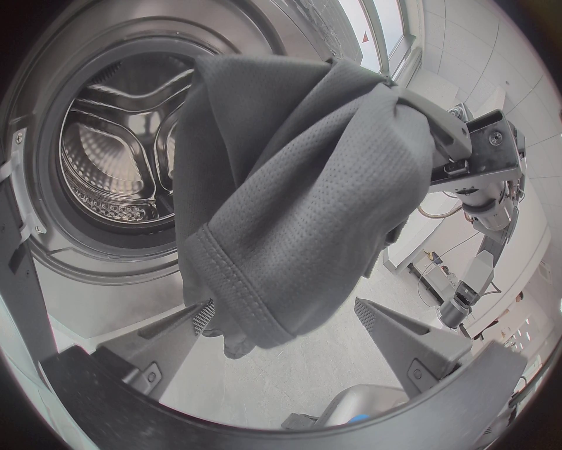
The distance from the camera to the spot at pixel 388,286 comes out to 124 cm.
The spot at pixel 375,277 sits 127 cm from the camera.
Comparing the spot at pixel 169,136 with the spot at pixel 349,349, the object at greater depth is the spot at pixel 349,349.
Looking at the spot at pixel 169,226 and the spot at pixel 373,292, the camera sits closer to the spot at pixel 169,226.
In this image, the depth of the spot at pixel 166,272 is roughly 27 cm.
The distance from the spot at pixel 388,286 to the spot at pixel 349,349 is 99 cm.
